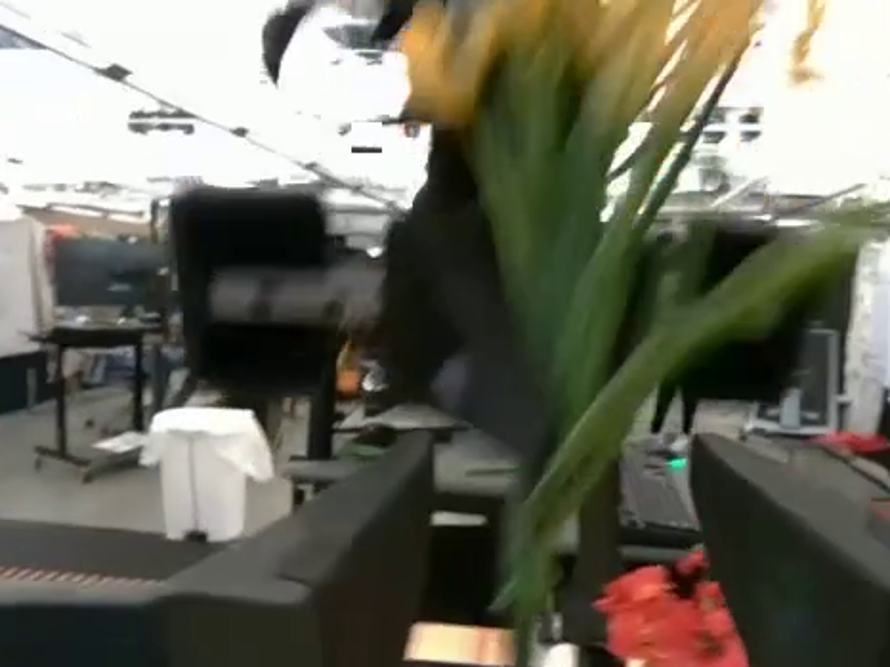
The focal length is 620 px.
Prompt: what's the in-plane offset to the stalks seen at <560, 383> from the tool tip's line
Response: Left 0.0 centimetres, then up 0.7 centimetres.

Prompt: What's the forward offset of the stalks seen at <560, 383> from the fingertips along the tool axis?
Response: About 1.6 centimetres.

